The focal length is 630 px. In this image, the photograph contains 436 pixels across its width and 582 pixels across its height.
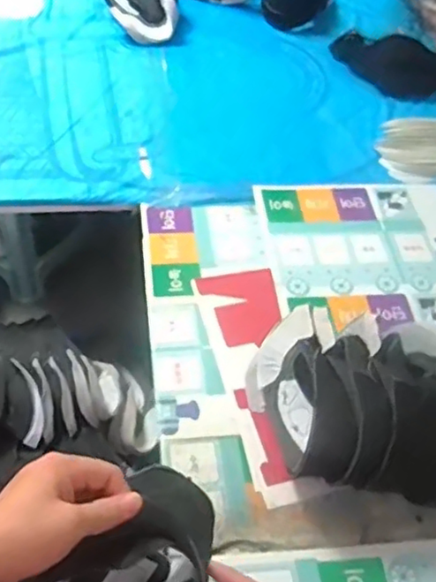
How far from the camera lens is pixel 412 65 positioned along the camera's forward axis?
149.0cm

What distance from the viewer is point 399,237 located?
4.049 ft

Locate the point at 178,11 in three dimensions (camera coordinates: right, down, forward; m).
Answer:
(-0.098, -0.697, 1.537)

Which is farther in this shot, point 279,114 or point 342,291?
point 279,114

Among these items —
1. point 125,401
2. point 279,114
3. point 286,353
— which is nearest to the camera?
point 286,353

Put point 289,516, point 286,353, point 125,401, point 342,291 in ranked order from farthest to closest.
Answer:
point 125,401 → point 342,291 → point 286,353 → point 289,516

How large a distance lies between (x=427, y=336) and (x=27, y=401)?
70.8 cm

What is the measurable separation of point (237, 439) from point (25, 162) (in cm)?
70.8

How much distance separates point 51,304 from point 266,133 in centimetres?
92.9

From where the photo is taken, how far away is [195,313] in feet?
3.533

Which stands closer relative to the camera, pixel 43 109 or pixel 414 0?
pixel 43 109

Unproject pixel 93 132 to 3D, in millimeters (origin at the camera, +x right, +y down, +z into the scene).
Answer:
(-270, -342, 1333)

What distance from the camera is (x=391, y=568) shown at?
34.27 inches

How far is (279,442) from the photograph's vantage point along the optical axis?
959 millimetres

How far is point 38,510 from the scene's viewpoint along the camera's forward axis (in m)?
0.438

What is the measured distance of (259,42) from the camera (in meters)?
1.584

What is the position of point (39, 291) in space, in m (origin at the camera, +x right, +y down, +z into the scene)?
(-0.561, 0.003, 1.951)

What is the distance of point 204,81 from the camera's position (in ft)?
4.797

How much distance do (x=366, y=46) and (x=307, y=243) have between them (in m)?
0.677

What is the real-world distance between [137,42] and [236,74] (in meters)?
0.274

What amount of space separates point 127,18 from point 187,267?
0.776 metres

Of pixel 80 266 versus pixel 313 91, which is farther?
pixel 80 266

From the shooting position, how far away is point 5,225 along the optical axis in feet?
5.933
